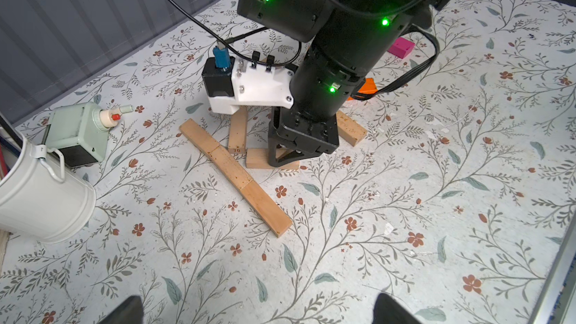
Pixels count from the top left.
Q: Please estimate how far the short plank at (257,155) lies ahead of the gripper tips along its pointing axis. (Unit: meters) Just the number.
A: 0.249
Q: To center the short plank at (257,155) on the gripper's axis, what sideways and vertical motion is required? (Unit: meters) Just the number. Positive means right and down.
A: (0.002, 0.042)
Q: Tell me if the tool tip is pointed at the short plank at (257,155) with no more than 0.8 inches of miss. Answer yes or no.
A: no
